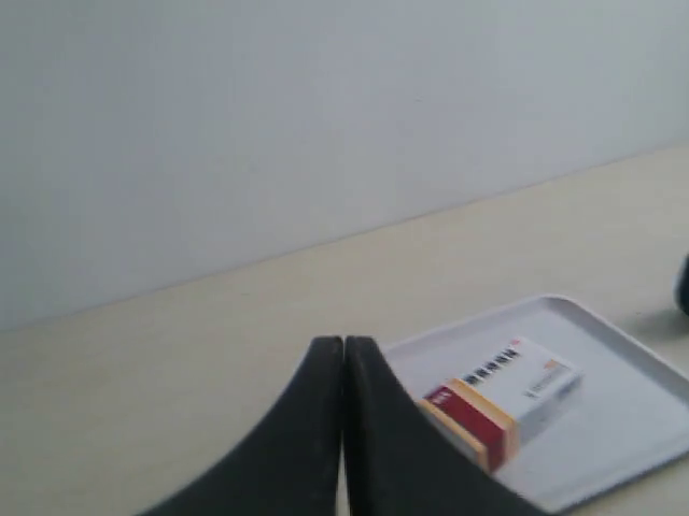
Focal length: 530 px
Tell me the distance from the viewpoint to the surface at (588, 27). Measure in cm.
76.2

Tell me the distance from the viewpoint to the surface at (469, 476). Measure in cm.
6.7

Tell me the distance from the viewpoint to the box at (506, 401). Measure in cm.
38.2

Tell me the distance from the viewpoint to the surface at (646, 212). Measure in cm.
71.6

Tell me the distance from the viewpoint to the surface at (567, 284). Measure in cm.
59.0

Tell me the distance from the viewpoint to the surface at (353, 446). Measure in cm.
9.0

